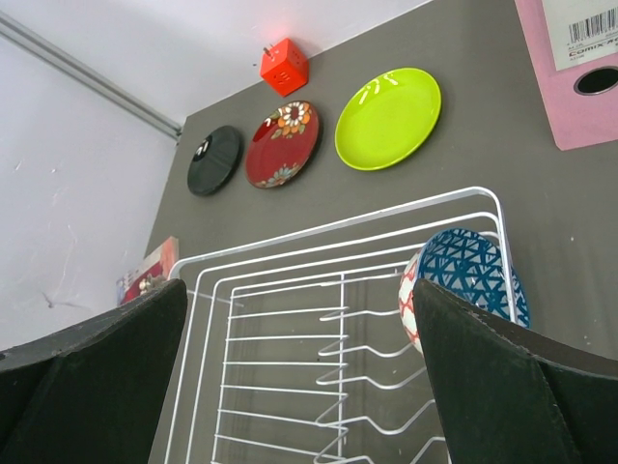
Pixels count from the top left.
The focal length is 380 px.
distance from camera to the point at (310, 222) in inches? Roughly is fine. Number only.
21
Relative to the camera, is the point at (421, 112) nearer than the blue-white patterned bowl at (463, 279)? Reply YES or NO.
NO
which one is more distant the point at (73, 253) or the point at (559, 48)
point at (73, 253)
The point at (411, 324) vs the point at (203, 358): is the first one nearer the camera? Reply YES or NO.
YES
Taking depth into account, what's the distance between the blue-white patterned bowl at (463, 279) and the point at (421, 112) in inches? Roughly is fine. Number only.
10
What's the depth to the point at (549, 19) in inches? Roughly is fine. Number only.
9
